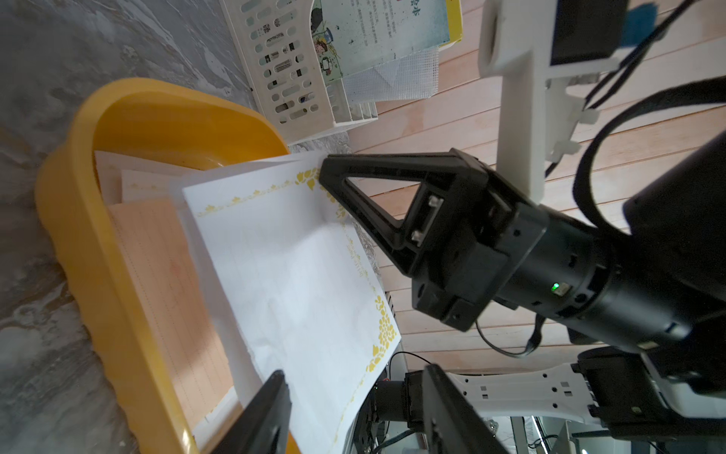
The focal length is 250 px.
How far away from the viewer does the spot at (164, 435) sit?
12 centimetres
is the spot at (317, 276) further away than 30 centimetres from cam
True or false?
false
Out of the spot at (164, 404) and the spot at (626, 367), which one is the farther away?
the spot at (626, 367)
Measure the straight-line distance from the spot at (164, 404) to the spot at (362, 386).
10 centimetres
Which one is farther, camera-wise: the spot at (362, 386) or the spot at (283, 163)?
the spot at (362, 386)
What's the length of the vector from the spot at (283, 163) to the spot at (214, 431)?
18 centimetres
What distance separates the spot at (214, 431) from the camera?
18 centimetres
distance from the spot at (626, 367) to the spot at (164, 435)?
48 centimetres
